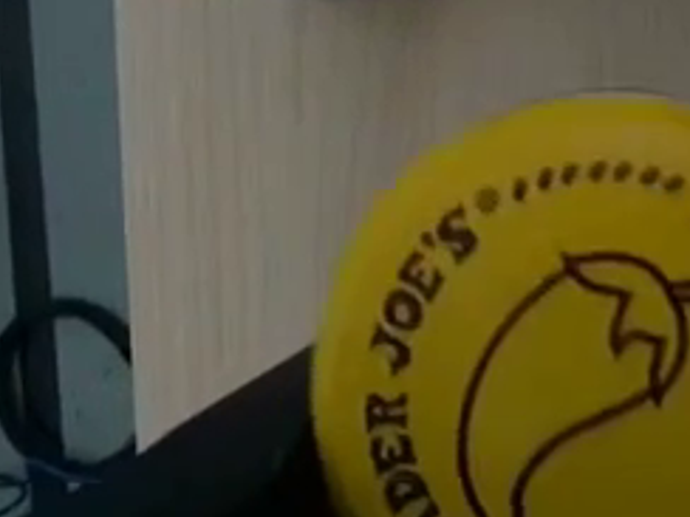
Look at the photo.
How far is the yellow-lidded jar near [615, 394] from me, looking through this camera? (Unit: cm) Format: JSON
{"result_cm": 7.0}
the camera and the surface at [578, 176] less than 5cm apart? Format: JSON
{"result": false}
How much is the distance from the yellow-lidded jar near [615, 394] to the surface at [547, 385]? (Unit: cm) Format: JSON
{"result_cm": 0.5}
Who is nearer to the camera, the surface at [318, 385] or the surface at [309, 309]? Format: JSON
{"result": "surface at [318, 385]"}
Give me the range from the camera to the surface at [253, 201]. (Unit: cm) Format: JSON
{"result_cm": 21.4}
